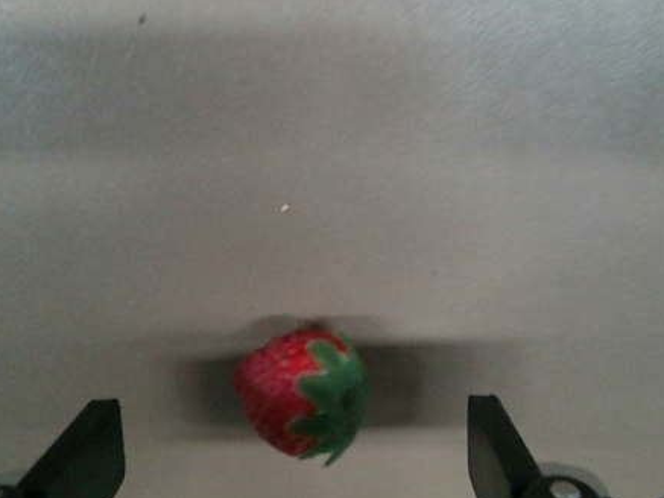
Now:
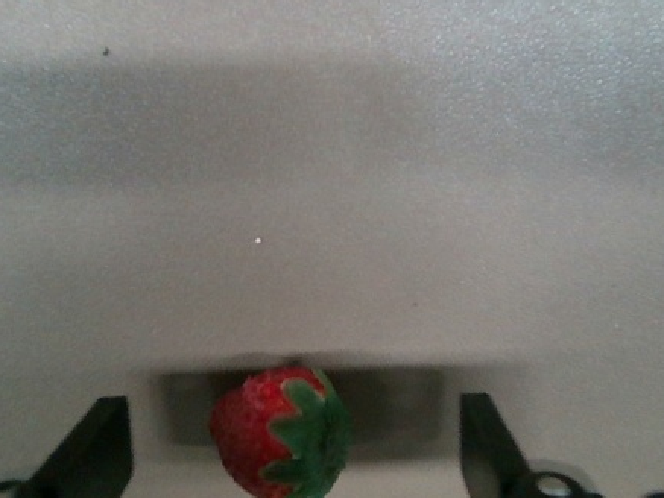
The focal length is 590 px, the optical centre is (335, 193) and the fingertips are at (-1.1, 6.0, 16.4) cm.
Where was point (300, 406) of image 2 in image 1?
[324, 365]
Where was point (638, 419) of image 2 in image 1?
[641, 387]
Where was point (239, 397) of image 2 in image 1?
[265, 355]
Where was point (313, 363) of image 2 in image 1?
[335, 327]
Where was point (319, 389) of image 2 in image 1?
[342, 350]
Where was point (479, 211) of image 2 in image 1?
[500, 185]
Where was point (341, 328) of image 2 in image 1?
[361, 294]
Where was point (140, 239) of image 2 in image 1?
[170, 204]
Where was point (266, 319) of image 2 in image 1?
[290, 284]
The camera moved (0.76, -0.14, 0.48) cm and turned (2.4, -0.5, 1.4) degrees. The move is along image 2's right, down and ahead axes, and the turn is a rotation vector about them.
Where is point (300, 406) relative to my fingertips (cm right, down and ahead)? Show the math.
Same point in image 1: (324, 365)
Lens distortion: small
With the camera's turn undone = (324, 365) rotated by (-2.4, 0.5, -1.4) degrees = (334, 392)
Shift in x = 334 - 300 = 34 px
Pixels from centre = 334 - 335 = -1 px
Depth = (focal length * move right - pixels from centre * move ahead) / shift = (590 * 0.76 - (-1) * 0.48) / 34 = (448.4 - (-0.48)) / 34 = 448.88 / 34 = 13.2 cm
Right of the camera = (x - centre x) * depth / focal length = (300 - 335) * 13.2 / 590 = -0.8 cm
Down from the camera = (y - centre y) * depth / focal length = (406 - 193) * 13.2 / 590 = 4.8 cm
Offset = (right, down, depth) - fingertips = (-0.8, 4.8, 13.2) - (-1.1, 6.0, 16.4) = (0.3, -1.2, -3.2) cm
Between the fingers? maybe
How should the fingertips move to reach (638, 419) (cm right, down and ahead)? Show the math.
Same point in image 1: (641, 387)
Lens distortion: small
With the camera's turn undone = (641, 387) rotated by (-2.4, 0.5, -1.4) degrees = (657, 408)
Shift in x = 657 - 638 = 19 px
Pixels from centre = 657 - 335 = 322 px
Depth = (focal length * move right - pixels from centre * move ahead) / shift = (590 * 0.76 - 322 * 0.48) / 19 = (448.4 - 154.56) / 19 = 293.84 / 19 = 15.5 cm
Right of the camera = (x - centre x) * depth / focal length = (638 - 335) * 15.5 / 590 = 8.0 cm
Down from the camera = (y - centre y) * depth / focal length = (419 - 193) * 15.5 / 590 = 5.9 cm
Offset = (right, down, depth) - fingertips = (8.0, 5.9, 15.5) - (-1.1, 6.0, 16.4) = (9.1, -0.1, -0.9) cm
Between the fingers? no
